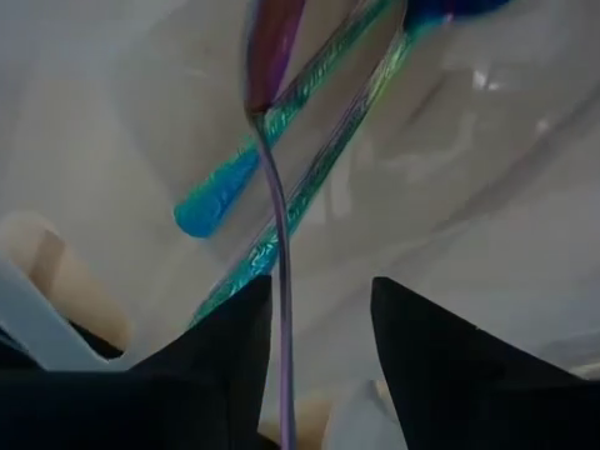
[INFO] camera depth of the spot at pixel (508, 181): 0.14 meters
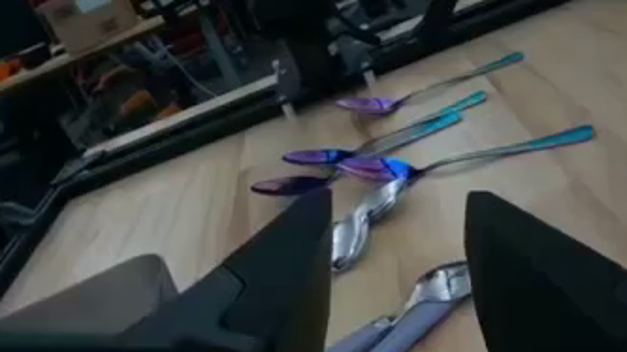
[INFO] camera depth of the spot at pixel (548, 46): 0.62 meters
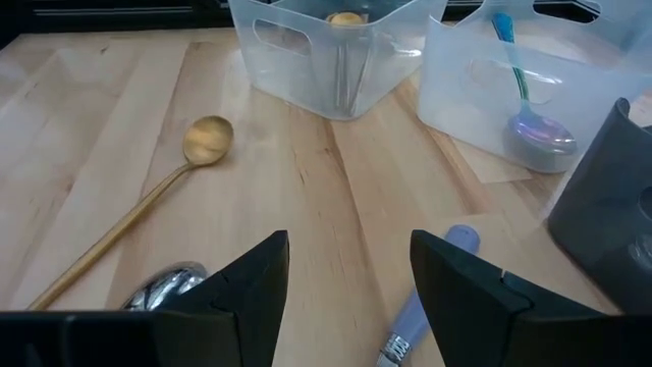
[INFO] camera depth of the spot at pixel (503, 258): 0.19 meters
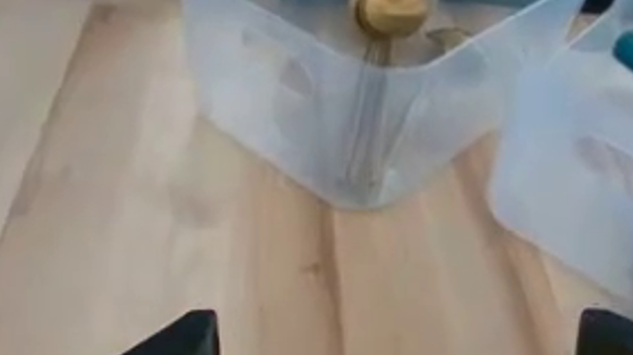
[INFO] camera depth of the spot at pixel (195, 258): 0.30 meters
